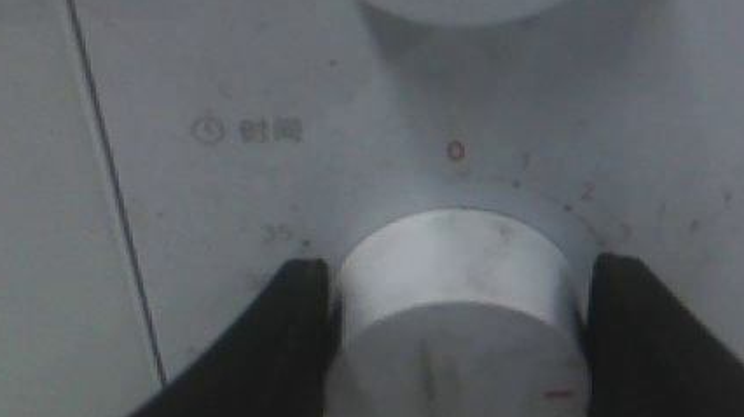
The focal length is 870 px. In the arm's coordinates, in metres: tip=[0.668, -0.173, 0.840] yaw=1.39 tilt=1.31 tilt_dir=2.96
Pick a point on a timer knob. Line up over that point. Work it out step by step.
Timer knob: at (456, 348)
Going straight down, the gripper lands at: (456, 322)
Gap right in the picture ≈ -0.001 m
Gap up in the picture ≈ -0.007 m
Picture right, in the arm's axes = (cos(yaw), sin(yaw)) = (cos(1.39), sin(1.39)) = (0.180, 0.984)
Picture up, in the arm's axes = (-sin(yaw), cos(yaw)) = (-0.984, 0.180)
Move = gap right × picture right + gap up × picture up = -0.001 × (0.180, 0.984) + (-0.007) × (-0.984, 0.180) = (0.007, -0.002) m
Goal = tip + move = (0.668, -0.173) + (0.007, -0.002) = (0.675, -0.175) m
Length of the move = √(0.007² + (-0.002)²) = 0.007 m
Lined up to begin with (within 0.02 m)? 0.007 < 0.02, so yes
